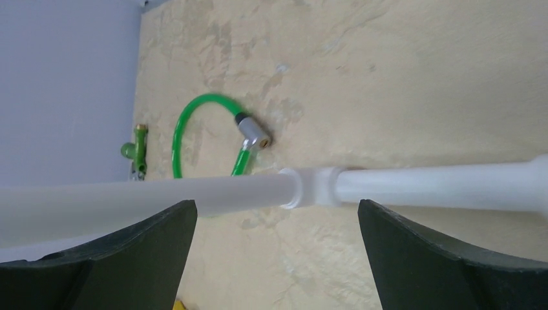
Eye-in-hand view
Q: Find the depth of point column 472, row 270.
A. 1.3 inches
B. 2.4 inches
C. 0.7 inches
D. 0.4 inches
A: B.
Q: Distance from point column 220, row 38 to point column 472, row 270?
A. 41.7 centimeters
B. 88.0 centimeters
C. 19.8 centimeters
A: A.
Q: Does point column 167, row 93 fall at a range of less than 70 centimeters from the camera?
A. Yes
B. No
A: A.
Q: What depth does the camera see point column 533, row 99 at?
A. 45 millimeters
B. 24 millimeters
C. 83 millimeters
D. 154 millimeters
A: D.
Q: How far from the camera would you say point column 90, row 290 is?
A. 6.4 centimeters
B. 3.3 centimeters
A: A.
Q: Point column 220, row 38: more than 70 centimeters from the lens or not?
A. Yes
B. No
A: B.
